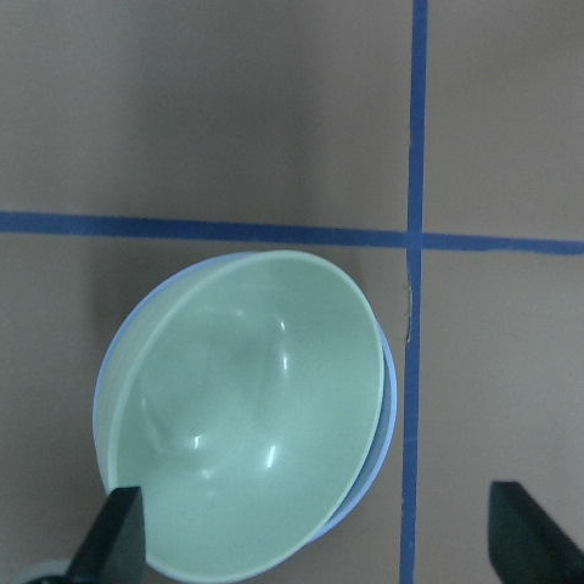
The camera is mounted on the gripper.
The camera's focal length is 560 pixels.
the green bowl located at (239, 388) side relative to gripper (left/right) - left
